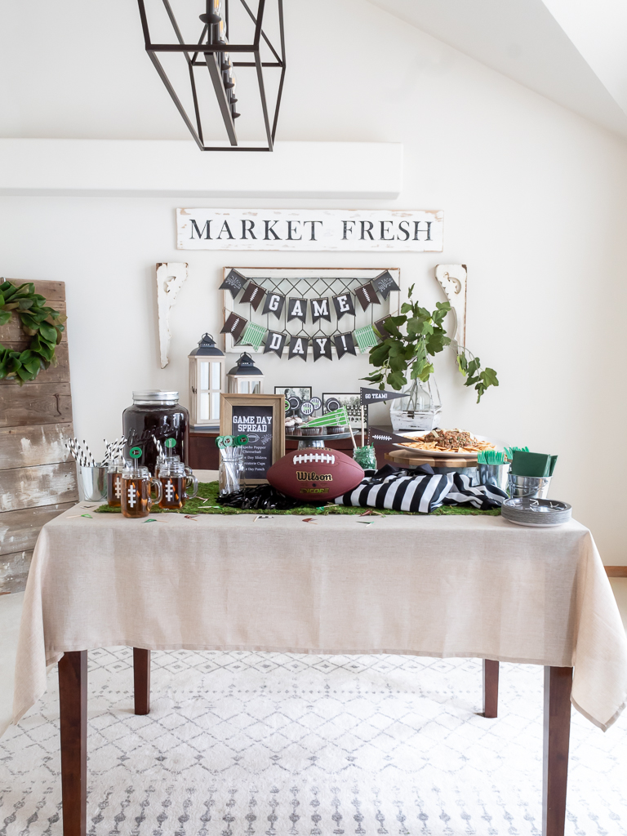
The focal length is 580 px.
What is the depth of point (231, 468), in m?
1.633
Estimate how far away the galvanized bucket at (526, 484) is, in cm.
148.2
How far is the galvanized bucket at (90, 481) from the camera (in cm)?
159.4
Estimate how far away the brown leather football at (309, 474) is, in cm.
152.3
